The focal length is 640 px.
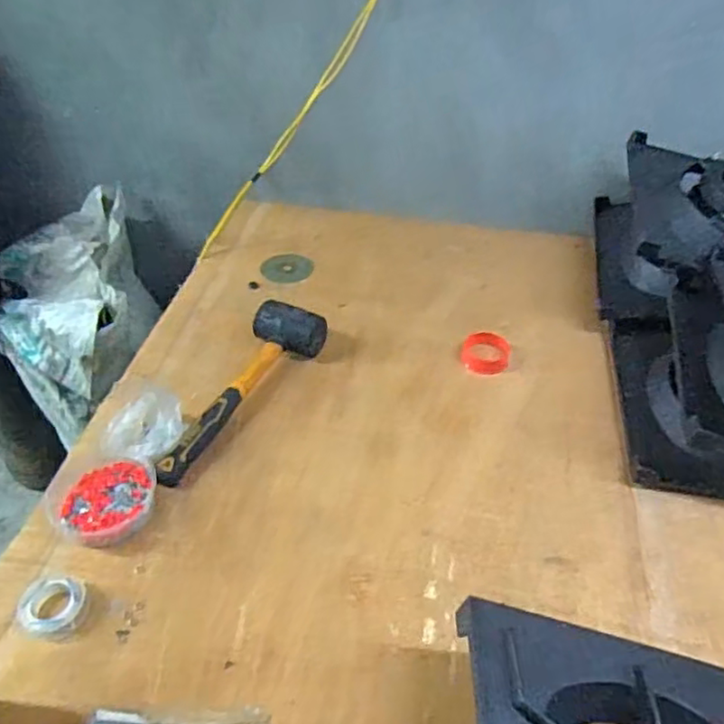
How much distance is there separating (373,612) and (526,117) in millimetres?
838

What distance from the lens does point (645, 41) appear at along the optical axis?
974mm

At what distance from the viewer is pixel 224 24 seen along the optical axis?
1.072 m

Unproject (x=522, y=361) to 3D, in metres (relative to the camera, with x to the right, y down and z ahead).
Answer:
(0.228, -0.001, 0.911)

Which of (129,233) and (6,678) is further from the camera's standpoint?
(129,233)

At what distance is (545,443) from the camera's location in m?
0.802

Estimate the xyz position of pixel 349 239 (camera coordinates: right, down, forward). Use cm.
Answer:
(-2.2, -22.0, 114.9)

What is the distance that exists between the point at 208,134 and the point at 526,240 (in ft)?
2.038

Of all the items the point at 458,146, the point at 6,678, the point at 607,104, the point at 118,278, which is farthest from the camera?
the point at 118,278

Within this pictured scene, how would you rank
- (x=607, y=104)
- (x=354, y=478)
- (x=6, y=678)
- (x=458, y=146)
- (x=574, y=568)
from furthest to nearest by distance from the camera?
(x=458, y=146) → (x=607, y=104) → (x=354, y=478) → (x=574, y=568) → (x=6, y=678)

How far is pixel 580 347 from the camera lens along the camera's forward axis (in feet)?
3.079

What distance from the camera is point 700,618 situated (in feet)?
2.072

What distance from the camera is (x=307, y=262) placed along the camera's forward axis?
1.089m

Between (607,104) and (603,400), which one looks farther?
(607,104)

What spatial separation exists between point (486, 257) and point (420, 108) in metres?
0.284

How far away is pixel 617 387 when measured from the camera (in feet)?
2.826

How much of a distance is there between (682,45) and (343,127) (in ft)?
1.805

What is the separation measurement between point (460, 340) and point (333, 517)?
34.7 centimetres

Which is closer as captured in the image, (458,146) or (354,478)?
(354,478)

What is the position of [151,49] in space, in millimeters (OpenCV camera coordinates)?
(-361, -536, 1096)

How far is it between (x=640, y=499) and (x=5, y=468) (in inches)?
59.56

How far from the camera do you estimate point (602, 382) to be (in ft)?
2.874

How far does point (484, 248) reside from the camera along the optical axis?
114.2 centimetres
